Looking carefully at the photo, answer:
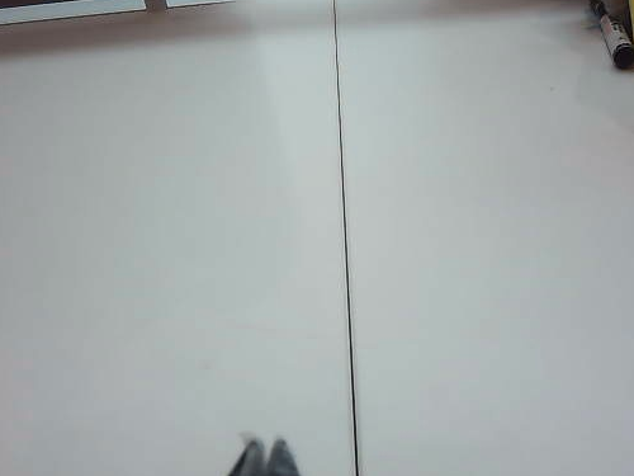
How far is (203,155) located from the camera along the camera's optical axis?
394mm

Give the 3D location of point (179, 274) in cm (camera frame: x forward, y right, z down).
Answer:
(30.2, -7.2, 1.9)

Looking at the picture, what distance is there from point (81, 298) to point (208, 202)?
9.2 cm

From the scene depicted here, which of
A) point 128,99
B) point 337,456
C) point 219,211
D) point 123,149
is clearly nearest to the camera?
point 337,456

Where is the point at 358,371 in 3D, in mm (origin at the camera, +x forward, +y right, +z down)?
(243, 17, 56)

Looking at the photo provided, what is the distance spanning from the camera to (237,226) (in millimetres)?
329

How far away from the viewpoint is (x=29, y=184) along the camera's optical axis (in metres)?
0.385

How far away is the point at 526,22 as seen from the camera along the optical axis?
524mm

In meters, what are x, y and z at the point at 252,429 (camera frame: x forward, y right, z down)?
(0.227, -0.025, 0.075)

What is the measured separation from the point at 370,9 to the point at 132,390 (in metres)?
0.475

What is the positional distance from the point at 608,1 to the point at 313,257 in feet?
1.205

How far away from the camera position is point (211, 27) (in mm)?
593

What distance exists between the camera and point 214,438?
0.742ft

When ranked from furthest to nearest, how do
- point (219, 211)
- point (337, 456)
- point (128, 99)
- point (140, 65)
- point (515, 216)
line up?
point (140, 65) > point (128, 99) > point (219, 211) > point (515, 216) > point (337, 456)

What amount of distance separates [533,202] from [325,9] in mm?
377

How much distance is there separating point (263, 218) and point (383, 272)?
0.272ft

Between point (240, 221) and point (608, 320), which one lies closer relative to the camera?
point (608, 320)

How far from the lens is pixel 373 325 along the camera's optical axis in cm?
26.1

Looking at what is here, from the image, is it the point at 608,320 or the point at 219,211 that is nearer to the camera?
the point at 608,320

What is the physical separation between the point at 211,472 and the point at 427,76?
346 mm

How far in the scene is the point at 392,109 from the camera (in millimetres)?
419

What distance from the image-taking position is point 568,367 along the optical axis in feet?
0.768

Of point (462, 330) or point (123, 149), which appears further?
point (123, 149)
